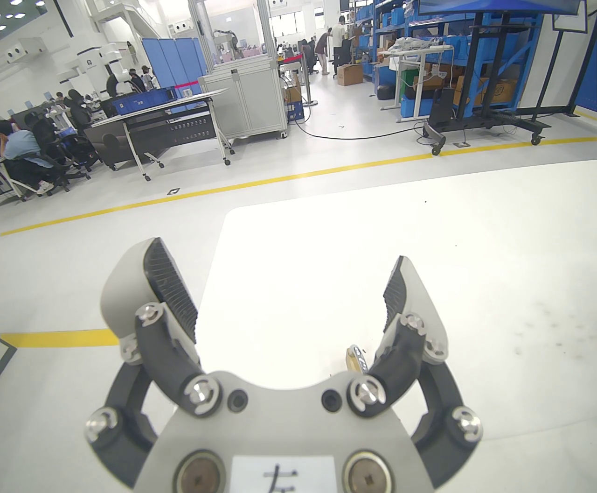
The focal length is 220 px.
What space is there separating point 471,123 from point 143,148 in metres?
3.906

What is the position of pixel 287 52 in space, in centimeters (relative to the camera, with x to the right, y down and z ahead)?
(-3.7, -342.7, 378.7)

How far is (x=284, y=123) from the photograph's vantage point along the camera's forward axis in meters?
3.148

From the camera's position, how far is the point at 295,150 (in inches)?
107.53

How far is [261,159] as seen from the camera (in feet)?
8.902

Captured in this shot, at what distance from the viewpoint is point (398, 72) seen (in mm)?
2915

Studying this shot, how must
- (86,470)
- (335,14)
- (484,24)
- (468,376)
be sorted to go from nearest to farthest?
1. (468,376)
2. (86,470)
3. (484,24)
4. (335,14)

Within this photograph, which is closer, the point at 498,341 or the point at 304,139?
the point at 498,341

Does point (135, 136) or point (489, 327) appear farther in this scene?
point (135, 136)

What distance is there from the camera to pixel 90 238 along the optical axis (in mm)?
2028

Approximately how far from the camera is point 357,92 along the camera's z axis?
4319 millimetres

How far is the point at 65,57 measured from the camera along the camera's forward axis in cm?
368.8

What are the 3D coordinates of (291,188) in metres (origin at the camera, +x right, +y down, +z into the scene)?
(0.021, -0.546, 2.097)

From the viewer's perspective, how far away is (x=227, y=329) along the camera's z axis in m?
0.322

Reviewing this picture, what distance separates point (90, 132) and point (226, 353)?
4.519 m

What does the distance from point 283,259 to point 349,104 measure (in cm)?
436.3

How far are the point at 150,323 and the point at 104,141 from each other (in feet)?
14.862

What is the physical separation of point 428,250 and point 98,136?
454.9cm

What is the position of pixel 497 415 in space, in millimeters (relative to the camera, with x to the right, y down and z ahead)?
(205, 166, 197)

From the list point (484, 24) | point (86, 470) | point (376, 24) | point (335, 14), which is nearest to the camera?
point (86, 470)

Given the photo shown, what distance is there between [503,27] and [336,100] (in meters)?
2.862

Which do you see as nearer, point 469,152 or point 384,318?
point 384,318

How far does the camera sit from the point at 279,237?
1.440 feet
